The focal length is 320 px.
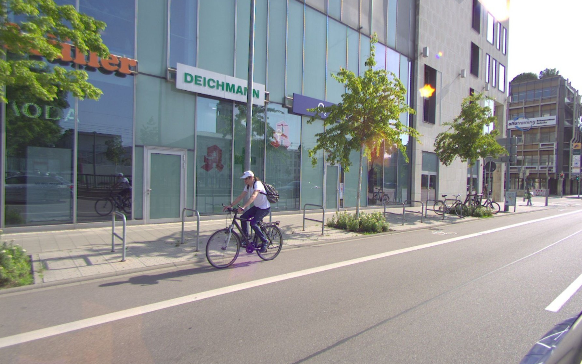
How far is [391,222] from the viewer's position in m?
12.8

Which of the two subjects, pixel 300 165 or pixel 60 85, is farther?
pixel 300 165

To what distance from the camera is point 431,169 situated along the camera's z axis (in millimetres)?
21939

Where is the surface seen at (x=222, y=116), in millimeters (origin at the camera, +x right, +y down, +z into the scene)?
(-3519, -3222, 16448)

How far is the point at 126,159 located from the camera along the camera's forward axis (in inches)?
384

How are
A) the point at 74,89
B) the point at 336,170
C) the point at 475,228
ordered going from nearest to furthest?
1. the point at 74,89
2. the point at 475,228
3. the point at 336,170

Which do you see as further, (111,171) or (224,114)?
(224,114)

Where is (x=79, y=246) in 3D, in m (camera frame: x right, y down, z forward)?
(-4.63, 1.35, 6.99)

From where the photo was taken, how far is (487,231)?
1106 cm

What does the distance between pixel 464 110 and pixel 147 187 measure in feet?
53.7

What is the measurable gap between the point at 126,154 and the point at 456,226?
11964 millimetres

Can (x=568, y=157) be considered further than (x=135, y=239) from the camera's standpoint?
Yes

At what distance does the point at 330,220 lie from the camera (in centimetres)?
1156

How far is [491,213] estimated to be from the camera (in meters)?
17.7

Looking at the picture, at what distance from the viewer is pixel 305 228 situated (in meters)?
10.4

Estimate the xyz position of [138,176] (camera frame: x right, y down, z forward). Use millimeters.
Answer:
(-4764, -155, 10005)

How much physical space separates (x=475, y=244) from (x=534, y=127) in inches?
2662

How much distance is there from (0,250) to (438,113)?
23.4 meters

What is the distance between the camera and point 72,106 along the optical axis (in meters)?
8.77

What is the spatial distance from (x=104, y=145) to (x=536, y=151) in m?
72.8

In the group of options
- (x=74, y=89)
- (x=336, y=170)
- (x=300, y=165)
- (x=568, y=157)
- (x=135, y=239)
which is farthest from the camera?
(x=568, y=157)

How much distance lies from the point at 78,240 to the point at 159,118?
449 centimetres

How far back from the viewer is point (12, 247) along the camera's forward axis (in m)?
5.84
